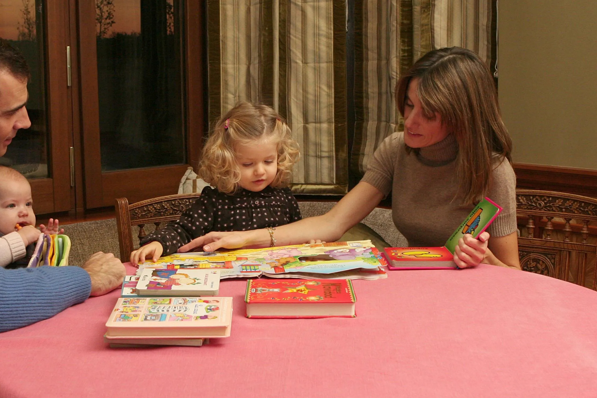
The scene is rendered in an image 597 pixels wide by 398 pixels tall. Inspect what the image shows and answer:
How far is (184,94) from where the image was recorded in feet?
10.6

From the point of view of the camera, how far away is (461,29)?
2994 millimetres

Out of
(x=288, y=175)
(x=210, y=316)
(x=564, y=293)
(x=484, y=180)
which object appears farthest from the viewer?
(x=288, y=175)

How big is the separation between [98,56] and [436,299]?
2.00 metres

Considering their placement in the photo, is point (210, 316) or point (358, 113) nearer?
point (210, 316)

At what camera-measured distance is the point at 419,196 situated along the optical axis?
232 cm

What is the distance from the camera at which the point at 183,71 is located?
3232 mm

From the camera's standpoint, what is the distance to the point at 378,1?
308 cm

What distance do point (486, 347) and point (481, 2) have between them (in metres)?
2.11

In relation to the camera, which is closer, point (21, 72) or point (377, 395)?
point (377, 395)

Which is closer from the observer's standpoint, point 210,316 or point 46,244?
point 210,316

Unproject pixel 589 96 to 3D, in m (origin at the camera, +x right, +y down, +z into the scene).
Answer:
(1.07, -0.38, 2.75)

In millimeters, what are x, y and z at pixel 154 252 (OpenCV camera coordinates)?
(-382, 143, 1899)

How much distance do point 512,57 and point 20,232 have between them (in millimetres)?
2003

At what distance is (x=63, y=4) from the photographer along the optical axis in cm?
280

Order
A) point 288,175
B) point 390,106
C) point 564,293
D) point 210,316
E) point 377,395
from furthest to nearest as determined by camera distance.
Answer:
1. point 390,106
2. point 288,175
3. point 564,293
4. point 210,316
5. point 377,395

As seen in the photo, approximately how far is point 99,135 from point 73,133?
0.37 ft

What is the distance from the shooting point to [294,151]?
2495mm

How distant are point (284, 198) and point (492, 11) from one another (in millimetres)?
1250

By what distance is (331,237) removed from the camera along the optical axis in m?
2.36

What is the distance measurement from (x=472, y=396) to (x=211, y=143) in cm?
158

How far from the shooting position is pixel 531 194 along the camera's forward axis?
2.28 metres

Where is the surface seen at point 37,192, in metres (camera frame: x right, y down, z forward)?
(-1.03, -0.03, 2.77)
